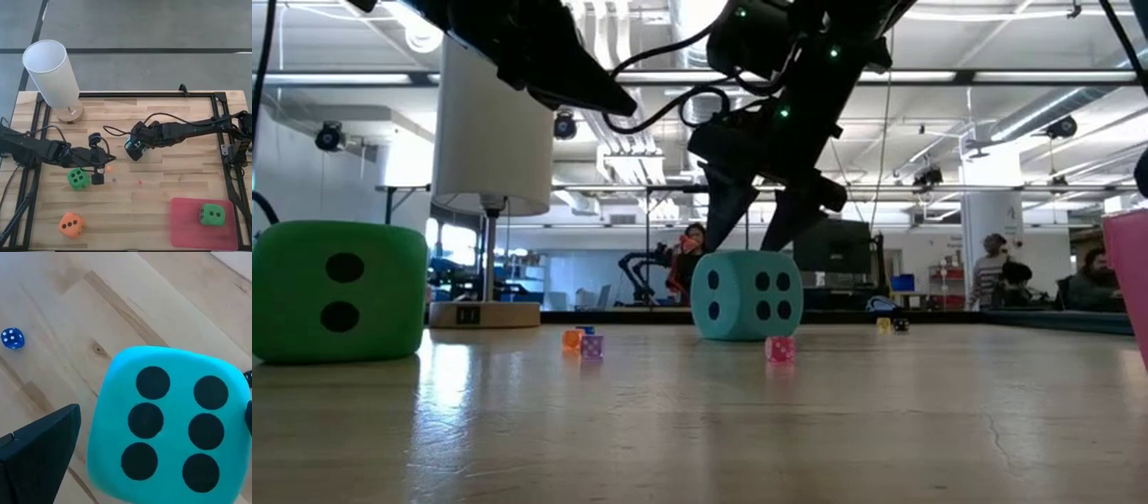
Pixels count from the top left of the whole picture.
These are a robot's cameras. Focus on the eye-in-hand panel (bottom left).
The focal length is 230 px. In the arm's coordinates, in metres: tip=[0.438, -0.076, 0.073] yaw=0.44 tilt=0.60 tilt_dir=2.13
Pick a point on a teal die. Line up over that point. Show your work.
Teal die: at (168, 426)
Where the gripper would land: (169, 415)
Offset right in the image ~ 0.000 m
Offset up in the image ~ -0.004 m
Image right, in the arm's axes = (cos(yaw), sin(yaw)) = (cos(0.44), sin(0.44)) = (0.905, 0.426)
Image up, in the arm's axes = (-sin(yaw), cos(yaw)) = (-0.426, 0.905)
Move = offset right * image right + offset up * image up = 0.000 * (0.905, 0.426) + (-0.004) * (-0.426, 0.905) = (0.002, -0.004) m
New position = tip + move = (0.438, -0.076) + (0.002, -0.004) = (0.440, -0.080) m
Distance to move = sqrt(0.002**2 + (-0.004)**2) = 0.004 m
Lined up before the move (within 0.02 m)? 0.004 < 0.02, so yes
